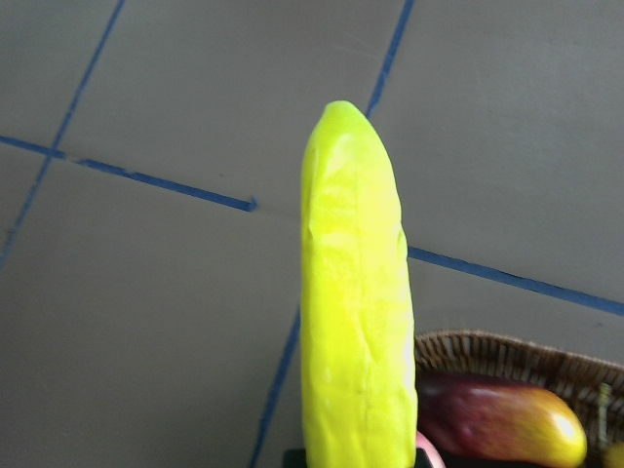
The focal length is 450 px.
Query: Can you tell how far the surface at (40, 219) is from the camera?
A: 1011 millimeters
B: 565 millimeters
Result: B: 565 millimeters
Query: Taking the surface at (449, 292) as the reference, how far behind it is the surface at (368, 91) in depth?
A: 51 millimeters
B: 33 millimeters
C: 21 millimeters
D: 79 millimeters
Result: D: 79 millimeters
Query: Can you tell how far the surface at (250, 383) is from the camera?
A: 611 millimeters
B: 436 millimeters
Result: B: 436 millimeters
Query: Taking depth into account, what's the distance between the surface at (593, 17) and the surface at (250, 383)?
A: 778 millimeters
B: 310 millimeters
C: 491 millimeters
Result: C: 491 millimeters
